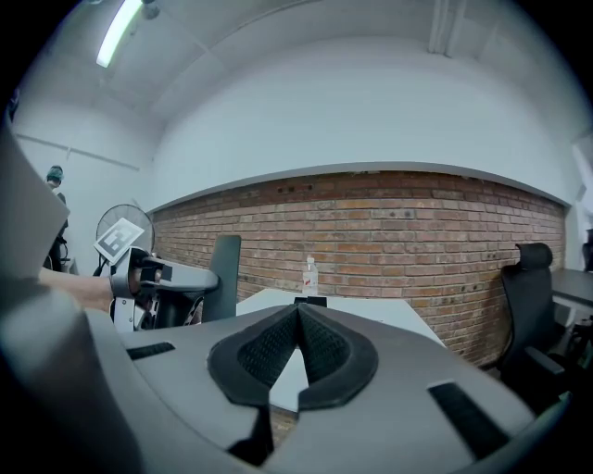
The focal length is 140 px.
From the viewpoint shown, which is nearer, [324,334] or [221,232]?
[324,334]

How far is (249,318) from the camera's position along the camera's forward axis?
8.1 cm

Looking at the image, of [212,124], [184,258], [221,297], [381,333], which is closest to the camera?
[381,333]

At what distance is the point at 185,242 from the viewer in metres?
1.228

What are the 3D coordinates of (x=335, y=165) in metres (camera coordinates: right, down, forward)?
(0.188, -0.349, 0.634)

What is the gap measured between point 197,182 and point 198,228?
0.420 m

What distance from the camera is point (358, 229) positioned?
2.322ft

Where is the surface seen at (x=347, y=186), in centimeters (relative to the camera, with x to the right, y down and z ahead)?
(28.1, -27.7, 73.4)

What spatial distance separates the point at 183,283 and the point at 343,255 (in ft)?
2.303

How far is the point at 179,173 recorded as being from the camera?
1094 millimetres

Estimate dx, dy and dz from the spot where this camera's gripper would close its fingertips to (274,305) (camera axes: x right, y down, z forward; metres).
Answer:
(-0.102, 0.277, 0.517)

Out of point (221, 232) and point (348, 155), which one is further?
point (221, 232)

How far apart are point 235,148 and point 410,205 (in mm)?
1141

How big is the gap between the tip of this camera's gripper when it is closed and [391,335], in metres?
0.076

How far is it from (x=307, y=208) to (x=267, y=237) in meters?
0.313

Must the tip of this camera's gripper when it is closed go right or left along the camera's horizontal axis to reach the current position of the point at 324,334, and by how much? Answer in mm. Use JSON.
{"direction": "right", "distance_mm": 23}

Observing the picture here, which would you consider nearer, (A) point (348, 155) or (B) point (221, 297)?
(B) point (221, 297)

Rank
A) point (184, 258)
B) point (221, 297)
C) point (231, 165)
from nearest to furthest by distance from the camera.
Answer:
point (221, 297) → point (231, 165) → point (184, 258)

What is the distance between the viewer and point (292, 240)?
0.828 m

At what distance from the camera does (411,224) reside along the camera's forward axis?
0.613m

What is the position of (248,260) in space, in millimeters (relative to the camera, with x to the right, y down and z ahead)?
(-336, 170, 929)

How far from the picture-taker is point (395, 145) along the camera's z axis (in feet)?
1.732

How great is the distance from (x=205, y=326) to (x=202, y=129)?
166.5cm

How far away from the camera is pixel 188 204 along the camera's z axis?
1237 millimetres

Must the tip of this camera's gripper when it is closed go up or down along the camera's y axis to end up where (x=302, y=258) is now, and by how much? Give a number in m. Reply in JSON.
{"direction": "down", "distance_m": 0.079}

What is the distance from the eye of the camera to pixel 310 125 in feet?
2.193

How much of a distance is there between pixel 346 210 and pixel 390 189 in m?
0.275
